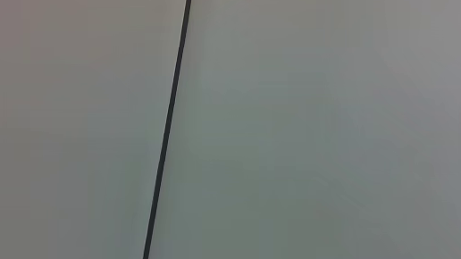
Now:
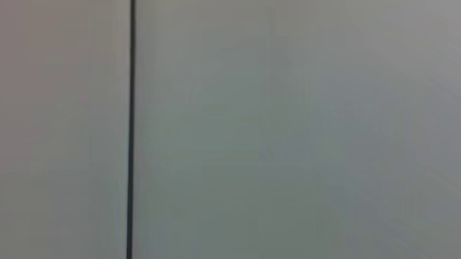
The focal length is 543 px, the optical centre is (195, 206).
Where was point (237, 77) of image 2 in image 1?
[281, 72]
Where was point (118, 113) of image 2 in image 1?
[164, 92]
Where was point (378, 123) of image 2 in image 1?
[410, 133]
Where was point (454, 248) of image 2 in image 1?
out of view
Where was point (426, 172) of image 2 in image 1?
[451, 186]
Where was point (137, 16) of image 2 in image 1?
[195, 4]
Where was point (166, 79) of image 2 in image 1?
[214, 66]
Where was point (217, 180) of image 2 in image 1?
[248, 167]
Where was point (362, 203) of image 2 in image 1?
[383, 207]
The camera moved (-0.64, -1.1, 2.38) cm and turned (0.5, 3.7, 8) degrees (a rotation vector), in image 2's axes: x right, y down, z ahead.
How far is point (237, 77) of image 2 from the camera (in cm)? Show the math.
Same point in image 1: (281, 72)
Lens distortion: small
Corrected for the turn = (281, 72) rotated by (-0.5, -3.7, -8) degrees = (226, 70)
Shift in x = 226 − 237 = -11 px
Pixels from centre = 226 − 195 = 31 px
Depth = (focal length × move right − pixels from centre × move ahead) ÷ shift = (543 × (-0.64) − 31 × 2.38) ÷ (-11) = (-347.52 − 73.78) ÷ (-11) = -421.3 ÷ (-11) = 38.3 cm
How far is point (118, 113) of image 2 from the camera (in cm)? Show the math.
Same point in image 1: (164, 92)
Lens distortion: small
Corrected for the turn = (164, 92) rotated by (-0.5, -3.7, -8) degrees = (113, 104)
Shift in y = 104 − 113 = -9 px, too small to triangulate
Depth ≈ 37.7 cm
